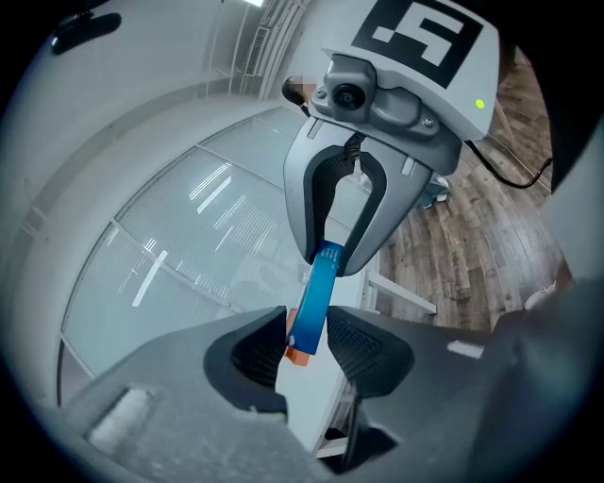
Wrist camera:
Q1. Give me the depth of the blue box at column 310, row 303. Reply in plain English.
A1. The range from the camera to the blue box at column 310, row 303 is 0.3 feet.

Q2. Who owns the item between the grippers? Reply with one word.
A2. Unknown

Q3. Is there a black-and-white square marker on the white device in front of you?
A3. Yes, there is a black-and-white square marker on it.

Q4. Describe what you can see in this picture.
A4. A fisheye view shows two grippers meeting at a slim blue object above a white table, with a glass partition on one side and a wood-look floor on the other.

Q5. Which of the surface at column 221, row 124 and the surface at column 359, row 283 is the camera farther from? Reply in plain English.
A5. Between the surface at column 221, row 124 and the surface at column 359, row 283, the more distant from the lens is the surface at column 221, row 124.

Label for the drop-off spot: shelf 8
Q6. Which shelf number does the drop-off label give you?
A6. The label gives shelf 8.

